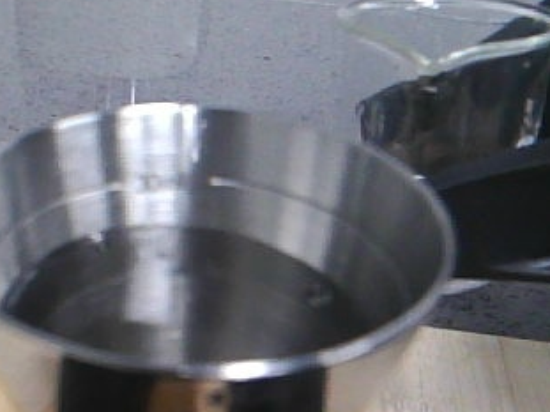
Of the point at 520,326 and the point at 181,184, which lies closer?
the point at 181,184

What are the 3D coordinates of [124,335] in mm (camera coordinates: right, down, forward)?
(-18, 15, 103)

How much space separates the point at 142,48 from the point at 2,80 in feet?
0.327

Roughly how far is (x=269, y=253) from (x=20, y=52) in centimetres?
44.0

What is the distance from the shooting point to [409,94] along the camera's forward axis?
0.616 feet

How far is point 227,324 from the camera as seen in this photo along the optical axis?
0.346 feet

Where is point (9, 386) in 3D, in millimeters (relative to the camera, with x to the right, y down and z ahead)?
(-24, 16, 75)

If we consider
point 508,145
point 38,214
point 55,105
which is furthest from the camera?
point 55,105

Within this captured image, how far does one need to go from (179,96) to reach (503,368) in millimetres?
259

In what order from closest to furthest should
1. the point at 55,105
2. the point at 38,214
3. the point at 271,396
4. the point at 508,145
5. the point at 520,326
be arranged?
the point at 271,396, the point at 38,214, the point at 508,145, the point at 520,326, the point at 55,105

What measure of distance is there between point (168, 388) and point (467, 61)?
0.140m

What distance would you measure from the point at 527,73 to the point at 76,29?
405mm

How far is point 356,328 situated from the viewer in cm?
9.8

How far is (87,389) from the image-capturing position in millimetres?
66

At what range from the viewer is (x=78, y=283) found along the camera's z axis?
10.0 centimetres

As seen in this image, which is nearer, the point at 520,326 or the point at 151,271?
the point at 151,271

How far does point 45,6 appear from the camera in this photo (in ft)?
1.911

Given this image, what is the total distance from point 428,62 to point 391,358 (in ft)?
0.412

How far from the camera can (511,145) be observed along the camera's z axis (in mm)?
205

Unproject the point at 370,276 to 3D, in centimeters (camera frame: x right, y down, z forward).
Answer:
(1.0, 0.8, 9.6)

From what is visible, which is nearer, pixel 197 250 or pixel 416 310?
pixel 416 310

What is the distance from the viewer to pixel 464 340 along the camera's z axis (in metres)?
0.291

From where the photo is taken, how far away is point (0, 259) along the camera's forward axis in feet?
0.294
